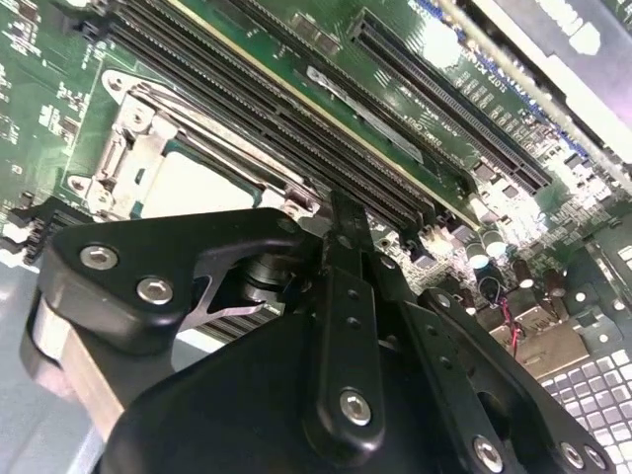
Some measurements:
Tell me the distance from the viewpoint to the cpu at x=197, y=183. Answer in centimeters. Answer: Estimated at 16 centimeters.
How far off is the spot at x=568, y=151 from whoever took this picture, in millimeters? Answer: I'd say 145 millimeters.
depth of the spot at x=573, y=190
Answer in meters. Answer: Close to 0.16 meters.
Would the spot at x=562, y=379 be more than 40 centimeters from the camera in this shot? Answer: no
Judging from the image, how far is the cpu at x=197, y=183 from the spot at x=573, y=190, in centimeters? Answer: Estimated: 15 centimeters.
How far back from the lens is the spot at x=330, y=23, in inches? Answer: Maybe 5 inches.
